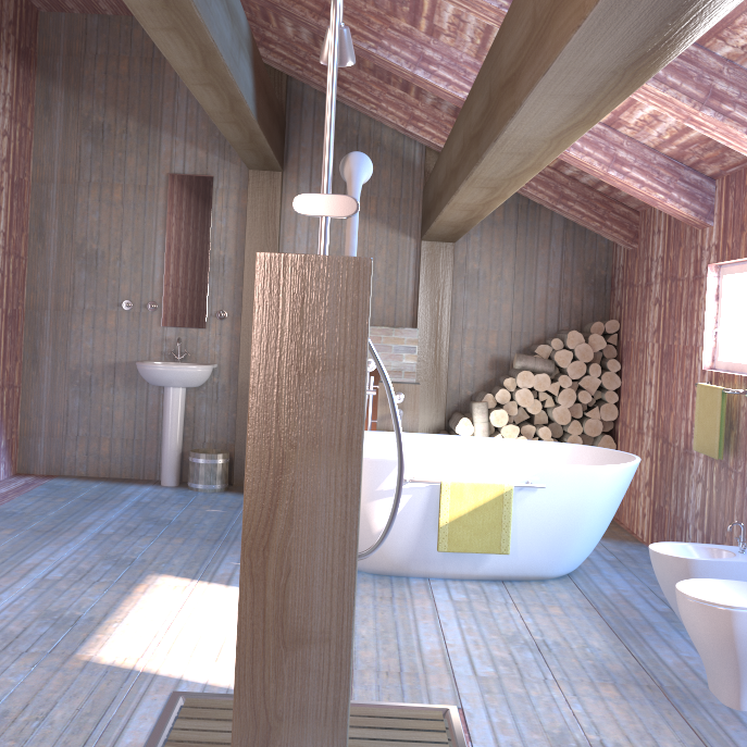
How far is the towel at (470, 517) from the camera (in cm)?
484.2
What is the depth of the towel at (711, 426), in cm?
494.9
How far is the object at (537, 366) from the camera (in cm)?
719.5
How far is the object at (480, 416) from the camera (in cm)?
713.0
